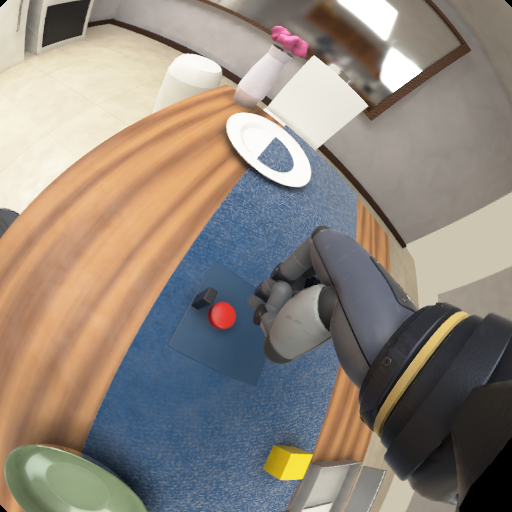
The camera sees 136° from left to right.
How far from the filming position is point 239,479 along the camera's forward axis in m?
0.194

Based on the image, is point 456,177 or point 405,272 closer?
point 456,177

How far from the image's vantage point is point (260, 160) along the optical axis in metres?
0.460

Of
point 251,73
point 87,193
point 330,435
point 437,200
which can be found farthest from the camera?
point 437,200

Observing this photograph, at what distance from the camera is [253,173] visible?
429mm

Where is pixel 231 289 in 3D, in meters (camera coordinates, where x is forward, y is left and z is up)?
(0.308, 0.036, -0.049)

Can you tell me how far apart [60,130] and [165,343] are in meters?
1.584

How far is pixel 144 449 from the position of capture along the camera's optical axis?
0.160 metres

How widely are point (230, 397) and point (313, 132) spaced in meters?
1.416

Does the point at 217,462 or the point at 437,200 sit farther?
the point at 437,200

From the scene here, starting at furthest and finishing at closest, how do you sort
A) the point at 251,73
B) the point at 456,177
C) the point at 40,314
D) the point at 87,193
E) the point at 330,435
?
the point at 456,177 > the point at 251,73 > the point at 330,435 > the point at 87,193 > the point at 40,314

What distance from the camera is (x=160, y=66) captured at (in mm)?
1508

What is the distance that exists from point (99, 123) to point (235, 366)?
1.635m

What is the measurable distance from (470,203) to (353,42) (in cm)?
275.3

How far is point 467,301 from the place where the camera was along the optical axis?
3281 mm

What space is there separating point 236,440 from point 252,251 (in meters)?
0.299

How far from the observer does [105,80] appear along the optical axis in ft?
3.569

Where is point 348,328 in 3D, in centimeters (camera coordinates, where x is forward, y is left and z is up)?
(7.5, -3.6, -2.8)

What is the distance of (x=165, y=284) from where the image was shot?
0.262 meters

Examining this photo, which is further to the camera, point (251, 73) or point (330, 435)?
point (251, 73)

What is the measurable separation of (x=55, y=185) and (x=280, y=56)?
571 millimetres

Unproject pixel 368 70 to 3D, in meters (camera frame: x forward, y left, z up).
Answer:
(1.468, -1.210, 1.995)

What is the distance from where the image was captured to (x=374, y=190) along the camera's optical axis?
8.916 ft
